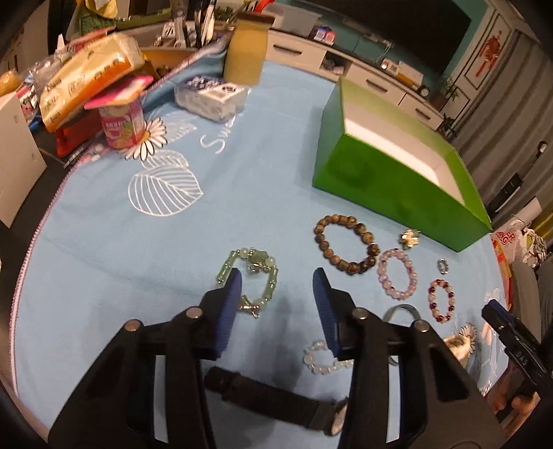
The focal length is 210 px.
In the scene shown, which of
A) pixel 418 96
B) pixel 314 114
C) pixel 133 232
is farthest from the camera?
pixel 418 96

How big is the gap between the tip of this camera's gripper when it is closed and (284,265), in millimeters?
34

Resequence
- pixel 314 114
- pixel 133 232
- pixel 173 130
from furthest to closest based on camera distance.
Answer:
pixel 314 114
pixel 173 130
pixel 133 232

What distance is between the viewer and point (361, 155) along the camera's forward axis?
173mm

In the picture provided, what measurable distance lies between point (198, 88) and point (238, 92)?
53 millimetres

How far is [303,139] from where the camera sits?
262 millimetres

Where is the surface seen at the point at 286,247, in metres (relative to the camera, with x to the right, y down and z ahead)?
(0.008, 0.023, 0.173)

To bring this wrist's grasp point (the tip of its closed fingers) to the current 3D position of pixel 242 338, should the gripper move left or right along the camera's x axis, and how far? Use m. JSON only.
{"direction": "left", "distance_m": 0.023}

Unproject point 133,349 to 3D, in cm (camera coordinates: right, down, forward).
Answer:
(-4.8, 4.4, 4.9)

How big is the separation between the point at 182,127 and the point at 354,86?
268mm

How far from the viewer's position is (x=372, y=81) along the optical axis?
4.663 feet

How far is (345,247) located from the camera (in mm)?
189

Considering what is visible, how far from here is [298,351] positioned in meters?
0.130

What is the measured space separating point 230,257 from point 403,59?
7.810 feet

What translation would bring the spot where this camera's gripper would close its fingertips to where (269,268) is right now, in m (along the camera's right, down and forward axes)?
(-0.005, 0.003, 0.028)

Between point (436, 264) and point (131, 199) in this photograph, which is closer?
point (131, 199)

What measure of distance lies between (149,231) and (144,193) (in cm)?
3.9

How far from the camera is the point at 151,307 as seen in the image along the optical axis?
0.119 m

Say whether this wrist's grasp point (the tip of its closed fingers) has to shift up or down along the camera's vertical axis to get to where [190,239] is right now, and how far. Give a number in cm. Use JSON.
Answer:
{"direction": "up", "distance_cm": 1.9}

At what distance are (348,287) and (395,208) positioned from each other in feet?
0.362

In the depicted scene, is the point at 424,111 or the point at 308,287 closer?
the point at 308,287

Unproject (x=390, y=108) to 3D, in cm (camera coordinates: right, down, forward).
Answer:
(19.4, -18.9, 29.0)

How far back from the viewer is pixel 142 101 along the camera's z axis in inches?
7.69

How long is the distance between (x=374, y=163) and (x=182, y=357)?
0.639 feet

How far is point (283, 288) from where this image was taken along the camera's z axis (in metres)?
0.154

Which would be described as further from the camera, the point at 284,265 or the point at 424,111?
the point at 424,111

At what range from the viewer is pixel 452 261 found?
22.8 centimetres
